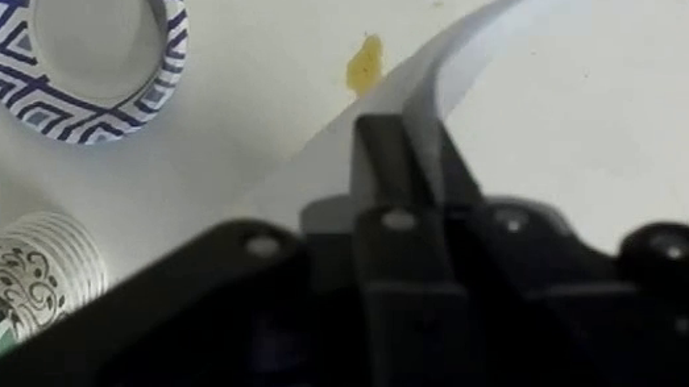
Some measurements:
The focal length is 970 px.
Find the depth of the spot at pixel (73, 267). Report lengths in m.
approx. 0.64 metres
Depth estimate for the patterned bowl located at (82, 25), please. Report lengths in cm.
approx. 62 centimetres
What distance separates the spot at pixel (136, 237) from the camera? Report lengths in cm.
approx. 66 centimetres
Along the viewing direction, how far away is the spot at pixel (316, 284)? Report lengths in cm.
approx. 13 centimetres
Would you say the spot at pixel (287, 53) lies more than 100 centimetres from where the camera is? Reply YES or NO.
NO
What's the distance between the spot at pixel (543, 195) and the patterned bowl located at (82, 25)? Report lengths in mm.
approx. 310 millimetres
